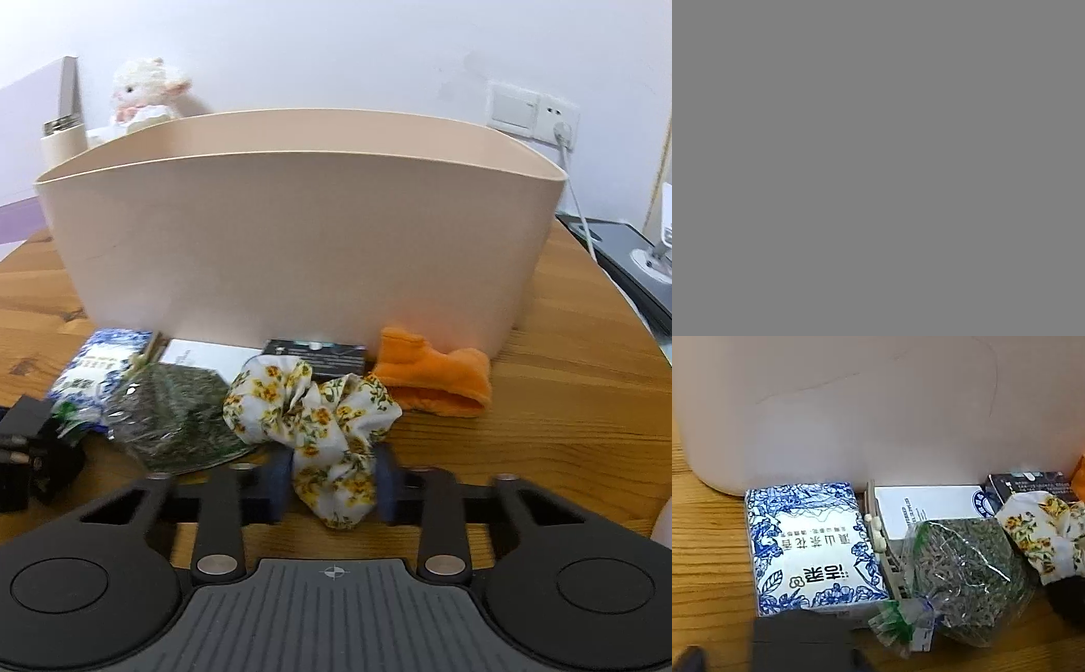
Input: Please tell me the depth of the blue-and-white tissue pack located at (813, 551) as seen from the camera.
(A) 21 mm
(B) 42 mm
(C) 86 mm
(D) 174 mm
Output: D
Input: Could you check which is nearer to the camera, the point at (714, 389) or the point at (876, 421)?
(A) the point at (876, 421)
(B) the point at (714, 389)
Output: B
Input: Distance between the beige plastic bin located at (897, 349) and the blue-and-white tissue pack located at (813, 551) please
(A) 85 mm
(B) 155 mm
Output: A
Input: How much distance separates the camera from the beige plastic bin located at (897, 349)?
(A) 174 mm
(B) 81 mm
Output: A
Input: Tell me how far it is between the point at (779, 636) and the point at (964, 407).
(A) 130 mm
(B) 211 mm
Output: A
